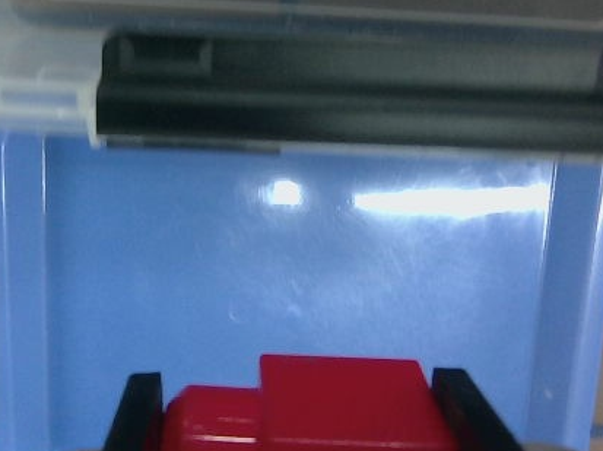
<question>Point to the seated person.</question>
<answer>Seated person not found</answer>
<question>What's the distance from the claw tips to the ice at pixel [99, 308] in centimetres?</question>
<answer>No ice in this image</answer>
